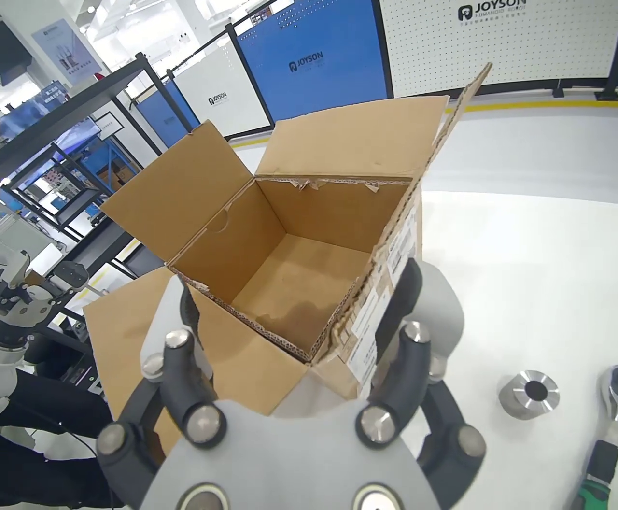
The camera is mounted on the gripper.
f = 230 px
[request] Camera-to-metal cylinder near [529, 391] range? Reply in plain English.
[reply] The depth is 204 mm.
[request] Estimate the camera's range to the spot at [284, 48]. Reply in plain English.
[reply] The spot at [284, 48] sits about 2123 mm away.
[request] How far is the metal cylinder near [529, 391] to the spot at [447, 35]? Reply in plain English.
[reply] Looks like 2260 mm.
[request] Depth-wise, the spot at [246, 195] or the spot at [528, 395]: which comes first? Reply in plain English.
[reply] The spot at [528, 395] is closer to the camera.
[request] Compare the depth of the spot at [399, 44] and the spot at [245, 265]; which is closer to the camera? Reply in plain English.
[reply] The spot at [245, 265] sits closer.
